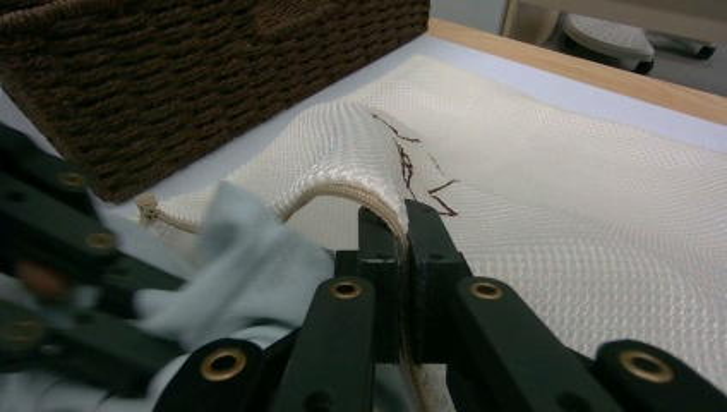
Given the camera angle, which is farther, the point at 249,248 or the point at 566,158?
the point at 566,158

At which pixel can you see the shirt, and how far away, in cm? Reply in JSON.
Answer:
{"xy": [249, 249], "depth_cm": 10.2}

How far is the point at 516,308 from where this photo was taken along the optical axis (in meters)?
0.06

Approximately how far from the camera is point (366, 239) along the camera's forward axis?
0.09m

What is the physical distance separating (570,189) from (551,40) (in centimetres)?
169.8

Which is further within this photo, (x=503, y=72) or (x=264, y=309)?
(x=503, y=72)

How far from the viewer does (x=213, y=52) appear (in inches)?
10.15

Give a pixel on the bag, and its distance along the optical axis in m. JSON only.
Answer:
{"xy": [549, 198], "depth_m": 0.241}

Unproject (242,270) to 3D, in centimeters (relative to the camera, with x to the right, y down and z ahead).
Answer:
(-3.2, 1.7, 9.9)

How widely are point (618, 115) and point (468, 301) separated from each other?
0.32 metres

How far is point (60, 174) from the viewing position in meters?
0.10

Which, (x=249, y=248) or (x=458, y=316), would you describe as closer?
(x=458, y=316)

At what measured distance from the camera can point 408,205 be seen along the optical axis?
113 mm

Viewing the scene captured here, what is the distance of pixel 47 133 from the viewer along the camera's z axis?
0.24 meters

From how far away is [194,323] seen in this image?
0.298 ft

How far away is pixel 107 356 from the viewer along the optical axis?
3.03 inches

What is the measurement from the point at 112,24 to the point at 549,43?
1797 mm

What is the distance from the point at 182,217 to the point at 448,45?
0.33m

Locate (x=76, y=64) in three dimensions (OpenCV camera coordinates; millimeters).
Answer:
(-159, -78, 205)

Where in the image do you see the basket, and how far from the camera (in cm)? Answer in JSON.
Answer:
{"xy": [172, 78], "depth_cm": 24.5}
